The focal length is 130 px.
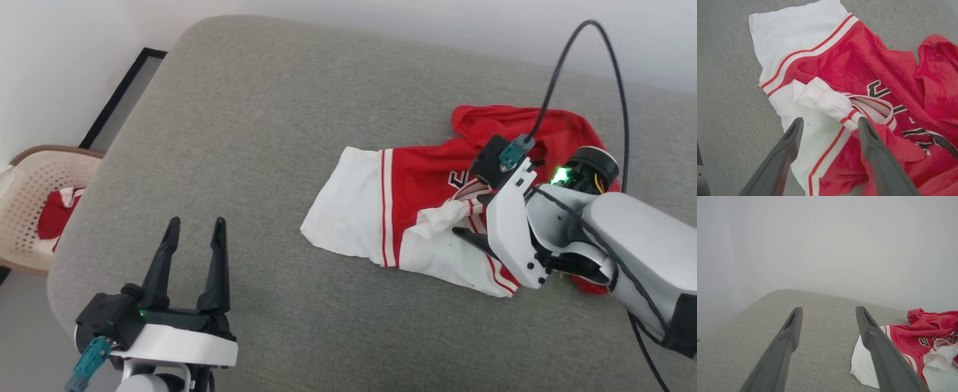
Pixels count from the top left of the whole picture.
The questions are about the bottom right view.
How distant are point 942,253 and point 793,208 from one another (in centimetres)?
64.0

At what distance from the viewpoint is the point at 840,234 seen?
0.553 m

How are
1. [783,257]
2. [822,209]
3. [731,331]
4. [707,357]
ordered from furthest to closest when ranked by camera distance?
[783,257] > [822,209] > [731,331] > [707,357]

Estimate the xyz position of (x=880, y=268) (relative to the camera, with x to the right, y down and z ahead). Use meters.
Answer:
(0.238, -0.115, 0.591)

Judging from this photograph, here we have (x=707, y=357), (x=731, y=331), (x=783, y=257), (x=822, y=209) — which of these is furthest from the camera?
(x=783, y=257)

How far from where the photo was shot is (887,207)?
19.14 inches

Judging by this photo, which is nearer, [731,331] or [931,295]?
[731,331]

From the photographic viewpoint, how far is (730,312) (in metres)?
0.797

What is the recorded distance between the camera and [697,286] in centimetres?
58.2

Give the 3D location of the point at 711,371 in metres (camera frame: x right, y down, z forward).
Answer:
(-0.201, 0.134, 0.229)

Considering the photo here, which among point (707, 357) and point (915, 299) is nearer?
point (707, 357)

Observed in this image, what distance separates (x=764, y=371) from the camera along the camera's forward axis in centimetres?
5.7

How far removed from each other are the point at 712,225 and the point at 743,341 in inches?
22.58

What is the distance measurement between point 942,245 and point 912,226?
0.490 feet

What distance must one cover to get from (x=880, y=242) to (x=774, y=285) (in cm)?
55.4

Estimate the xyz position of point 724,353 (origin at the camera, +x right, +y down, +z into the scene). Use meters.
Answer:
(-0.199, 0.116, 0.259)

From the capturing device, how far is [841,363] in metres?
0.256

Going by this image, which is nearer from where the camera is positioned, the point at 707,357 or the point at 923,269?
the point at 707,357

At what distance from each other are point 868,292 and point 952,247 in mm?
383

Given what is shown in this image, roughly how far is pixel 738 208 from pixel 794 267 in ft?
1.133

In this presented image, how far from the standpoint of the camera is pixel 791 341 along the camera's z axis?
0.251ft

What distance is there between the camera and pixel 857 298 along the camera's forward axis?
67.1 cm

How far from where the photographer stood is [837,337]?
1.025ft
